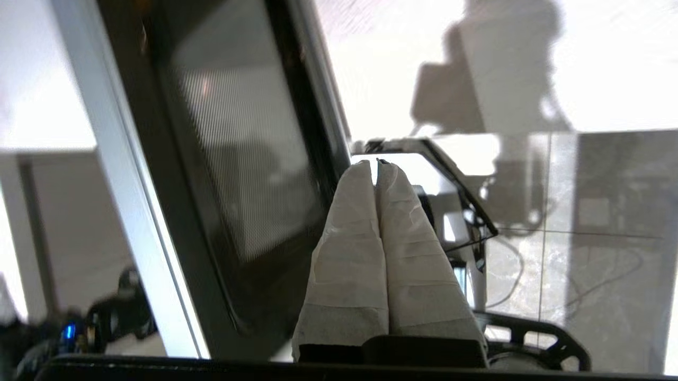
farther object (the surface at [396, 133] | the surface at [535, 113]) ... the surface at [396, 133]
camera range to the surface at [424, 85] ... 38.1 cm
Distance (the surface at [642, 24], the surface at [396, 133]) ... 24.1 cm
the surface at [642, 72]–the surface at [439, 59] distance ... 18.2 cm
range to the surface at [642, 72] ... 30.8 cm
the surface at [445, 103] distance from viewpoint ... 37.6 cm
